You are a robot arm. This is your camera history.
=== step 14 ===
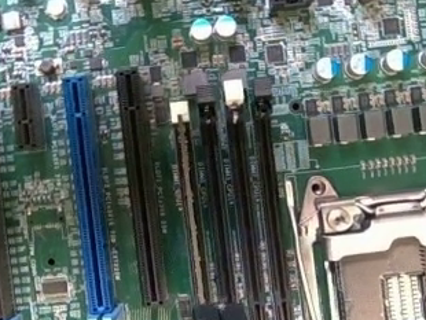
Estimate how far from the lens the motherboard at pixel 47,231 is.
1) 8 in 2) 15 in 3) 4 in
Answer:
1)
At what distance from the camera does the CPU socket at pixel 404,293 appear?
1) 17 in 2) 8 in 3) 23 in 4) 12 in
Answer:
2)
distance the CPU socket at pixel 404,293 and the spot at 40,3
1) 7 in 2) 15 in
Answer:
1)
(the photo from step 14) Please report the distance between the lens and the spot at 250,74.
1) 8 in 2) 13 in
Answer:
1)
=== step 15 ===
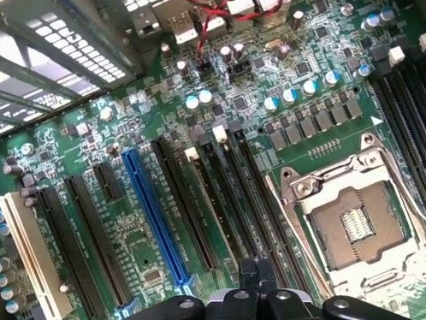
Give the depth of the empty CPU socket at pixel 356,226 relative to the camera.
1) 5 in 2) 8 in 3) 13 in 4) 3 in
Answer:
2)
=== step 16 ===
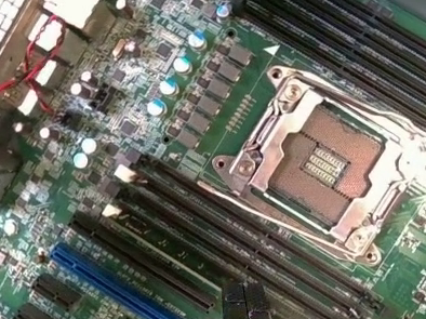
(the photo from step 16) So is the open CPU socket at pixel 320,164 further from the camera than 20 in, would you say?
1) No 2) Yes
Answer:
1)
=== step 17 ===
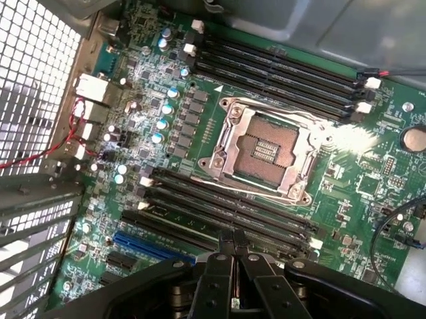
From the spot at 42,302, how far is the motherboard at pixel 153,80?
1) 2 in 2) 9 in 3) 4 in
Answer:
2)
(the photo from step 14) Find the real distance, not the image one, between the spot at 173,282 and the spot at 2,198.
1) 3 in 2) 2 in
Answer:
1)
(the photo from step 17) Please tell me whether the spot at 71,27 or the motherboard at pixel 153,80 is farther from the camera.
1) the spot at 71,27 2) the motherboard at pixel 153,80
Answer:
2)
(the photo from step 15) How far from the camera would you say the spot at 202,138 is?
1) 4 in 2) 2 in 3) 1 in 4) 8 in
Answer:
4)
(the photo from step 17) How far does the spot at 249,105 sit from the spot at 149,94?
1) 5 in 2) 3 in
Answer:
2)
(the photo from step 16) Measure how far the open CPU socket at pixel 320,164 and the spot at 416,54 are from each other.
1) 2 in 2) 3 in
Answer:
2)
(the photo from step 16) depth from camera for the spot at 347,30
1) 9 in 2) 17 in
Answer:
1)
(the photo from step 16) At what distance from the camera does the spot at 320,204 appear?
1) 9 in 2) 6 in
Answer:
1)
